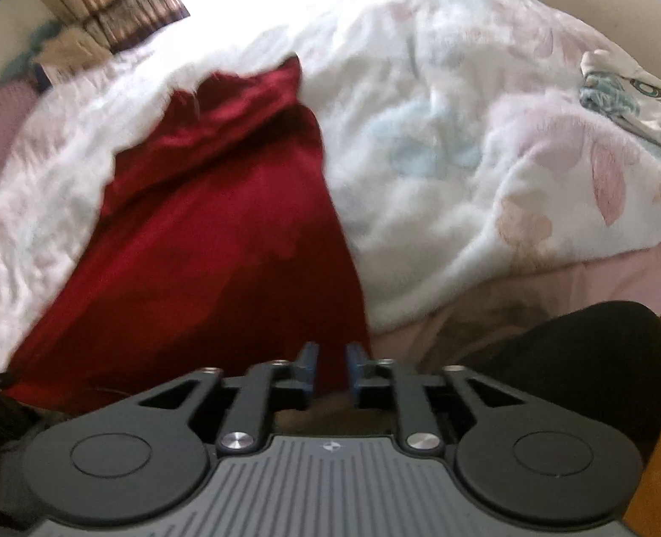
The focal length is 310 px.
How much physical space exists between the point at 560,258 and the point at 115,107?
3.447 feet

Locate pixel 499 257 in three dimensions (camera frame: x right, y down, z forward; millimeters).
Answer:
(121, -8, 202)

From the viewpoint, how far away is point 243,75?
19.24 inches

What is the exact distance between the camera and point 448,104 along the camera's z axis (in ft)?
1.017

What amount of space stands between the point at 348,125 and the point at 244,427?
0.332m

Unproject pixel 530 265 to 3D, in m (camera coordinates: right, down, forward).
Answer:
(0.151, -0.003, 0.203)

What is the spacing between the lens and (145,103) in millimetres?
585

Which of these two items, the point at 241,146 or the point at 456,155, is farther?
the point at 241,146

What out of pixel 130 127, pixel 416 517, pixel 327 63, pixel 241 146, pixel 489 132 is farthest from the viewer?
pixel 130 127

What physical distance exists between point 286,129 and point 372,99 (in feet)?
0.372

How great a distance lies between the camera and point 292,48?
498 millimetres

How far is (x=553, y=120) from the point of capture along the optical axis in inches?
9.02

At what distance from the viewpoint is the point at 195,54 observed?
65.0 cm

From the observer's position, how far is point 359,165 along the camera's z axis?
0.901ft

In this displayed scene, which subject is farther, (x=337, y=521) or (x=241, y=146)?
(x=241, y=146)

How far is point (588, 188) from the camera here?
207 mm

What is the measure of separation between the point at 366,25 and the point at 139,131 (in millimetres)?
508

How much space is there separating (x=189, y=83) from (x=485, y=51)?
23.03 inches

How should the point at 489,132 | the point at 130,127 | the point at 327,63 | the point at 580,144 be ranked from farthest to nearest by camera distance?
1. the point at 130,127
2. the point at 327,63
3. the point at 489,132
4. the point at 580,144

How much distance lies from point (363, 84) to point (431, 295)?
0.991 ft

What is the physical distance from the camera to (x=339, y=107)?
13.93 inches

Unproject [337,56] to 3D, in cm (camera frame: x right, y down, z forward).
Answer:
(1.2, -33.8, 41.7)
